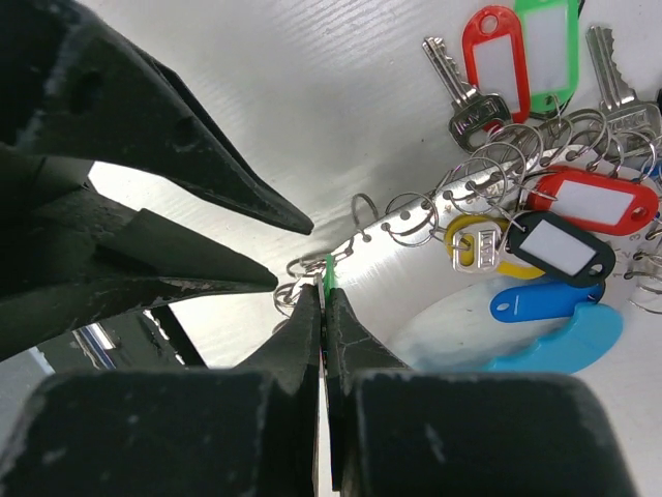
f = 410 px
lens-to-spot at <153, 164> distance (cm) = 8.7
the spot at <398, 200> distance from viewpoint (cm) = 19.3
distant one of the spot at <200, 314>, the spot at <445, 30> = spot at <200, 314>
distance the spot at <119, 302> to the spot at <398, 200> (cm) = 12.9
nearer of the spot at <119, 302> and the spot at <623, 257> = spot at <119, 302>
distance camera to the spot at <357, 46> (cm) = 17.3
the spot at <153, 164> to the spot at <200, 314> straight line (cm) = 18.0
